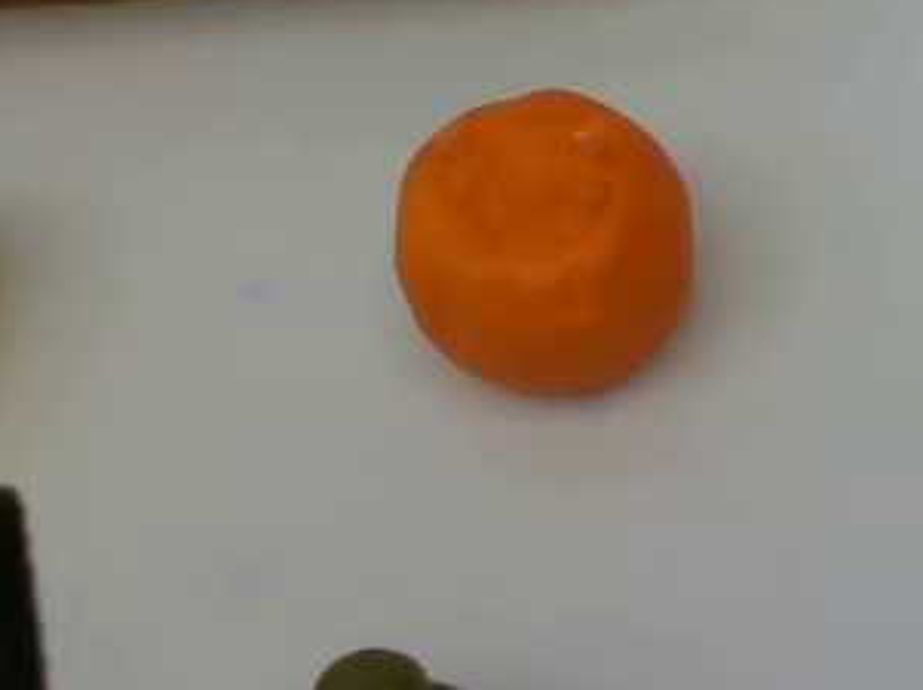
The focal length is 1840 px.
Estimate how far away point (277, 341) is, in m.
0.471
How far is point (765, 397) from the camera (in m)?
0.437
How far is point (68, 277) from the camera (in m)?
0.495
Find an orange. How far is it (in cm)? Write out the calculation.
Location: (544, 207)
Edges: (544, 93), (544, 394)
Size in pixels = 394 - 93 = 301 px
Physical size ≈ 7.1 cm
Depth = focal length · physical size / size in pixels = 1840 · 7.1 / 301 = 43.4 cm
